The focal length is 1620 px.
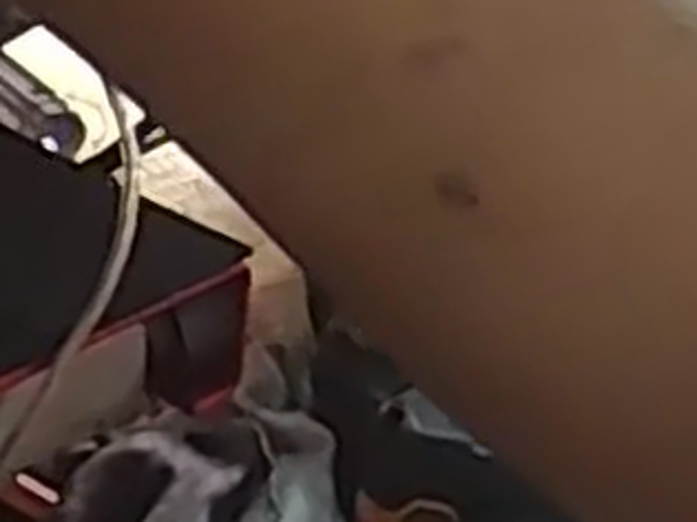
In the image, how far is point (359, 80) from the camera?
23.3cm

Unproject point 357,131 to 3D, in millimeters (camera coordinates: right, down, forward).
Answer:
(1, -19, 236)

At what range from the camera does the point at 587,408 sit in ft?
0.778

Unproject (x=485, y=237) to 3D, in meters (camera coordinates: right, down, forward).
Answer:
(0.020, -0.003, 0.234)

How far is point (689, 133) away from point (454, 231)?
0.119 feet

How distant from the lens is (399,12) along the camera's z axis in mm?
230

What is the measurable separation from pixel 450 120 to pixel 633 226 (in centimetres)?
3.0

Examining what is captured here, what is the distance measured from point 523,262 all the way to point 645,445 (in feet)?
0.109

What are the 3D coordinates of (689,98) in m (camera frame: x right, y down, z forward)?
(0.048, -0.023, 0.227)

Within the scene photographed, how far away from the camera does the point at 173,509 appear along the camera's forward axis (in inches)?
16.30

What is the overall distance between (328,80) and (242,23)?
0.58 inches

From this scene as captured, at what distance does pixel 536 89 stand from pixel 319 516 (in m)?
0.226

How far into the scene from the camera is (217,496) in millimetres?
425

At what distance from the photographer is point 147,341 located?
374mm

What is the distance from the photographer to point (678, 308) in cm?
22.5

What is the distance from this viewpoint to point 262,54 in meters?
0.236

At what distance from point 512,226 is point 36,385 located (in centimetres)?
14.3

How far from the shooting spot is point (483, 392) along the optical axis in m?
0.249
